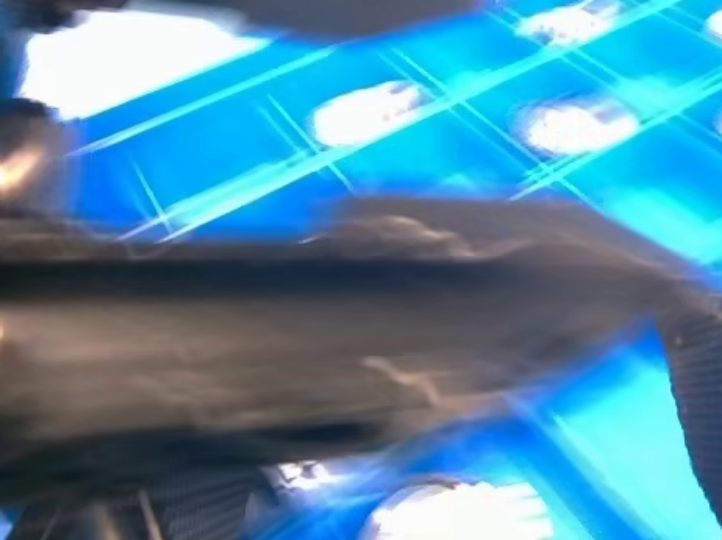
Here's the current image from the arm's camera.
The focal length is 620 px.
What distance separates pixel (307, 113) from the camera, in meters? approx. 0.235 m
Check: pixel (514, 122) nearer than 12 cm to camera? no
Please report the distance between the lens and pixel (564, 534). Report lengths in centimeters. approx. 14.8 cm
